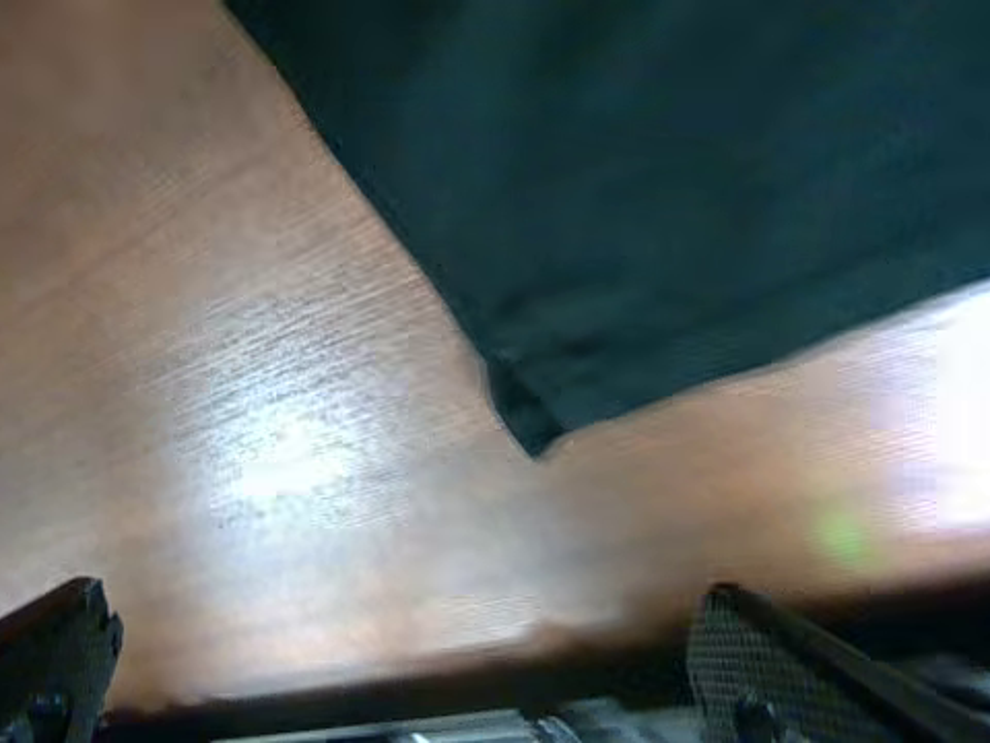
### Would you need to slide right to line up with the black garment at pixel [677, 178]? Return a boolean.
true

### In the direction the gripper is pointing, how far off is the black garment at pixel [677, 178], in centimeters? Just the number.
8.7

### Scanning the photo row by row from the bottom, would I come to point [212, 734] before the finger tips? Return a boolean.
true

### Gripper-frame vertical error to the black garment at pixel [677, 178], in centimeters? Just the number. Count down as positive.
-4.7

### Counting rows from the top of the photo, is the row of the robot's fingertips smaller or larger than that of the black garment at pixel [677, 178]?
larger

